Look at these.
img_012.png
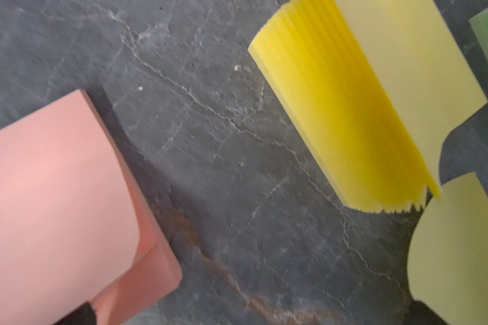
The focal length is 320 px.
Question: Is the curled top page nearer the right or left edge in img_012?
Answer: Right.

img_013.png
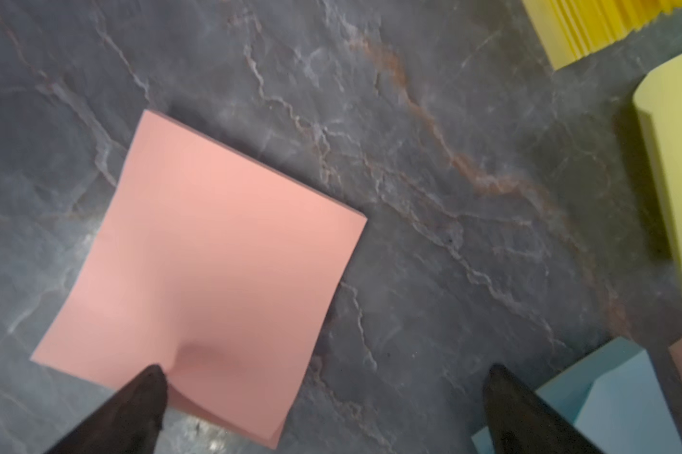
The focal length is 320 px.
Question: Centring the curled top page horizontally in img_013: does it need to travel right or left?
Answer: Right.

